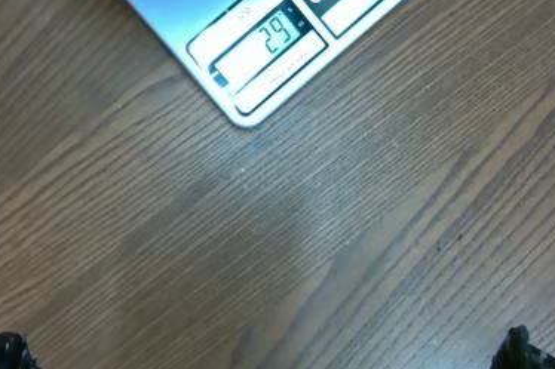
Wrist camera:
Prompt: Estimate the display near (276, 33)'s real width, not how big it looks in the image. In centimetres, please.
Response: 2.2 centimetres.

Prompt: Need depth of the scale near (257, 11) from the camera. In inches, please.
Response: 11.3 inches.

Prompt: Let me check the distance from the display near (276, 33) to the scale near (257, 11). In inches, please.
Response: 0.7 inches.

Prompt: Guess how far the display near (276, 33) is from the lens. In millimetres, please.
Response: 288 millimetres.

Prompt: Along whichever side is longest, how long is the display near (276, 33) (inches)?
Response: 2.1 inches.

